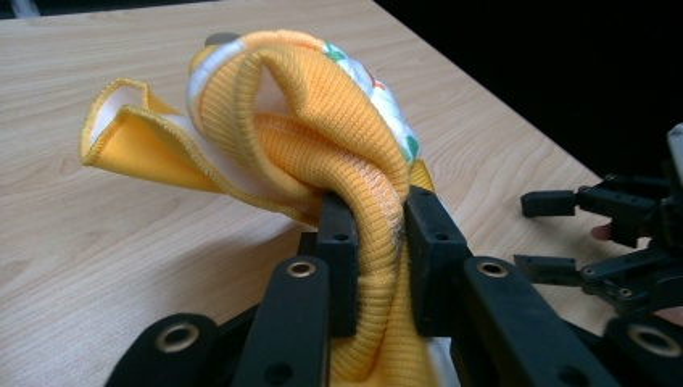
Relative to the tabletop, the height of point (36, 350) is 0.0 cm.
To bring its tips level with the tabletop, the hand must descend 12.0 cm.
